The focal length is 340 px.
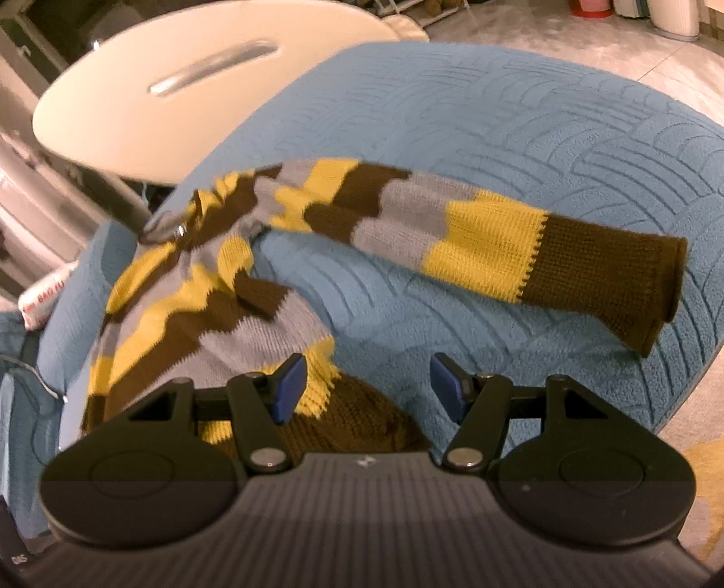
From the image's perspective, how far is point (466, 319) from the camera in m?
0.231

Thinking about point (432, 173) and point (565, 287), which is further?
point (432, 173)

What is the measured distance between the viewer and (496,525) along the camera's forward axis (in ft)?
0.129

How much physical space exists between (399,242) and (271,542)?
0.256 metres

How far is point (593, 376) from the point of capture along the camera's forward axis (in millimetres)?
171

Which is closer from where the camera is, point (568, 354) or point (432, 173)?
point (568, 354)

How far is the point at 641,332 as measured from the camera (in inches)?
5.92

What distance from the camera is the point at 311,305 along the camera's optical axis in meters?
0.315

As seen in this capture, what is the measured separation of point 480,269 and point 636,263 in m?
0.109

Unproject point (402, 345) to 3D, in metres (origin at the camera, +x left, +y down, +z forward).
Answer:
(-0.027, 0.044, 0.247)

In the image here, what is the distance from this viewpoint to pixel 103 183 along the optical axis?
141.9cm

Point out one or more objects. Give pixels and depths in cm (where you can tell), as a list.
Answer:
- blanket (497,118): 32.9 cm
- sweater (190,308)
- white round table (180,99): 74.2 cm

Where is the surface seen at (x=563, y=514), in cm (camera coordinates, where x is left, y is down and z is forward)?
(-3.1, 3.7, 3.8)

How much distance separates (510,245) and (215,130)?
3.078 feet

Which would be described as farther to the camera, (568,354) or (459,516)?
(568,354)

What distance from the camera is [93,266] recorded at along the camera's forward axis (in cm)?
67.5

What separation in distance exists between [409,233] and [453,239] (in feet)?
0.140

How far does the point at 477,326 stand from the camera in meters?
0.224
